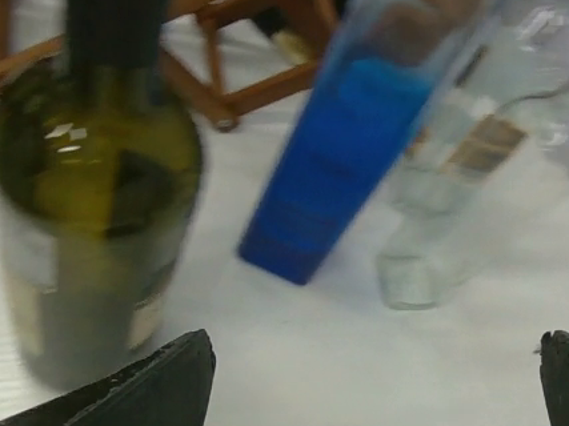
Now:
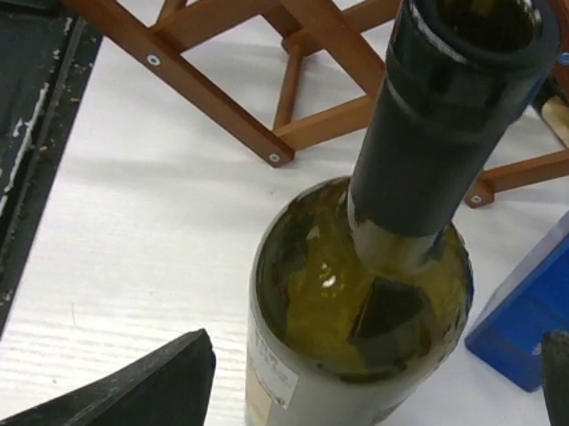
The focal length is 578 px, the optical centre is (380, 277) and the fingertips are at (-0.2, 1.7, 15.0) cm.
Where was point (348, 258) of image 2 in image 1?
[81, 110]
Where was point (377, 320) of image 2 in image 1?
[121, 166]
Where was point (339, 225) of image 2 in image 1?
[62, 84]
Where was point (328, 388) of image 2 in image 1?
[89, 249]
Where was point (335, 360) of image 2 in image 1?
[89, 218]
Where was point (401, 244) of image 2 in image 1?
[126, 80]
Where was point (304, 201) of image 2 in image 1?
[15, 84]
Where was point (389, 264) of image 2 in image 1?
[121, 101]
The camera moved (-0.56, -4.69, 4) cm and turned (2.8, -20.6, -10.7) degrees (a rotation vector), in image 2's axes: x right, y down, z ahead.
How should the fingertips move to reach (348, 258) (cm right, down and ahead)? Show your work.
In image 1: (81, 110)
Lens distortion: small
Corrected for the turn = (81, 110) rotated by (-2.8, 20.6, 10.7) degrees = (341, 126)
Parallax in y = 126 - 258 = -132 px
Pixels from centre = 126 - 277 = -151 px
Depth = (focal length * move down - pixels from centre * move ahead) / parallax = (578 * (-4.69) - (-151) * 4) / (-132) = (-2710.82 - (-604)) / (-132) = -2106.82 / (-132) = 16.0 cm
Right of the camera = (x - centre x) * depth / focal length = (348 - 380) * 16.0 / 578 = -0.9 cm
Down from the camera = (y - centre y) * depth / focal length = (258 - 277) * 16.0 / 578 = -0.5 cm
From the fingertips = (right, down, depth) - fingertips = (-0.9, -0.5, 16.0) - (-0.2, 1.7, 15.0) = (-0.7, -2.2, 1.0) cm
Between the fingers? no
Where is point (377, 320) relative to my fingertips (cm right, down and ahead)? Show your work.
In image 1: (121, 166)
Lens distortion: small
Corrected for the turn = (121, 166) rotated by (-2.8, 20.6, 10.7) degrees = (364, 179)
Parallax in y = 179 - 320 = -141 px
Pixels from centre = 179 - 277 = -98 px
Depth = (focal length * move down - pixels from centre * move ahead) / parallax = (578 * (-4.69) - (-98) * 4) / (-141) = (-2710.82 - (-392)) / (-141) = -2318.82 / (-141) = 16.4 cm
Right of the camera = (x - centre x) * depth / focal length = (377 - 380) * 16.4 / 578 = -0.1 cm
Down from the camera = (y - centre y) * depth / focal length = (320 - 277) * 16.4 / 578 = 1.2 cm
From the fingertips = (right, down, depth) - fingertips = (-0.1, 1.2, 16.4) - (-0.2, 1.7, 15.0) = (0.1, -0.5, 1.4) cm
Between the fingers? maybe
